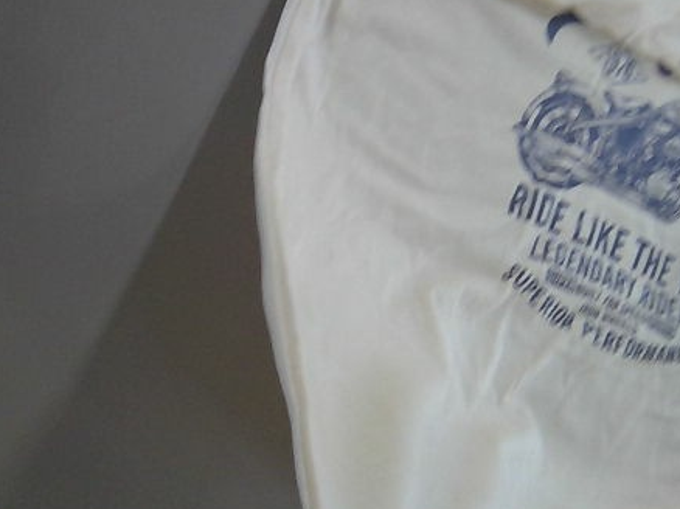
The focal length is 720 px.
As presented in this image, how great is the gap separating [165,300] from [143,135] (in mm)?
71

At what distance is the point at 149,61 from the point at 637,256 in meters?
0.27

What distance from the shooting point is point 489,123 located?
1.186 feet

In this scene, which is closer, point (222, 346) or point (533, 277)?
point (222, 346)

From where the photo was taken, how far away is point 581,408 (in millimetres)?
373

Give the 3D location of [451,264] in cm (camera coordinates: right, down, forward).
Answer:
(5.2, 0.5, 34.3)

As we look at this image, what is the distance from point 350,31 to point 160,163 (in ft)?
0.35

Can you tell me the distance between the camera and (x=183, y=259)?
0.31 m

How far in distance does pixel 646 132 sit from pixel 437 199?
0.13 metres

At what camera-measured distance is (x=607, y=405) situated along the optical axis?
1.248 feet

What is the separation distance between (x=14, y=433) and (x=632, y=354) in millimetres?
305

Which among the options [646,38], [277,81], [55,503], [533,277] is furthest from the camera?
[646,38]

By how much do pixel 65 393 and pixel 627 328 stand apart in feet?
0.92

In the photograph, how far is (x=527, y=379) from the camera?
0.36 metres

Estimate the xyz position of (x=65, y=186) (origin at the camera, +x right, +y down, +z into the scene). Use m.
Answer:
(-0.114, -0.028, 0.295)

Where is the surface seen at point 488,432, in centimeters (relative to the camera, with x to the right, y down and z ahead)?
(7.0, 8.4, 34.3)

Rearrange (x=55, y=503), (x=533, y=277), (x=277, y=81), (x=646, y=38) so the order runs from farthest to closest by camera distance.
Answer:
(x=646, y=38)
(x=533, y=277)
(x=277, y=81)
(x=55, y=503)

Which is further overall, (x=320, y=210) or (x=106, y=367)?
(x=320, y=210)

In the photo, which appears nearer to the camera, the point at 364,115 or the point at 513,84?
the point at 364,115

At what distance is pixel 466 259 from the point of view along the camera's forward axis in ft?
1.14

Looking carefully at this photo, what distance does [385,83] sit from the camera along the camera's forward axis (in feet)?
1.12

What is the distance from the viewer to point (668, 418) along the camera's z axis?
39.7 centimetres

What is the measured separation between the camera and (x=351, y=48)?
33.9 centimetres
